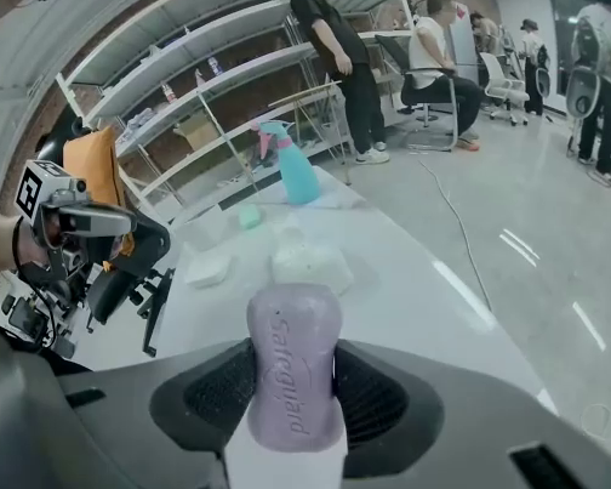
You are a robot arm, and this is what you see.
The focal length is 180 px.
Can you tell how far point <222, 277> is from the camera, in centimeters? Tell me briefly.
Point <222, 277> lies at roughly 33.1cm from the camera.

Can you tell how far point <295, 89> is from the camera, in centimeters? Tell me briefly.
Point <295, 89> lies at roughly 168.3cm from the camera.

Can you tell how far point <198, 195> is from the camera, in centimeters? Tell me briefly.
Point <198, 195> lies at roughly 190.2cm from the camera.

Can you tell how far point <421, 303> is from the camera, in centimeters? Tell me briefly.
Point <421, 303> lies at roughly 19.2cm from the camera.

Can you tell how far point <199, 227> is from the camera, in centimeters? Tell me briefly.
Point <199, 227> lies at roughly 39.5cm from the camera.

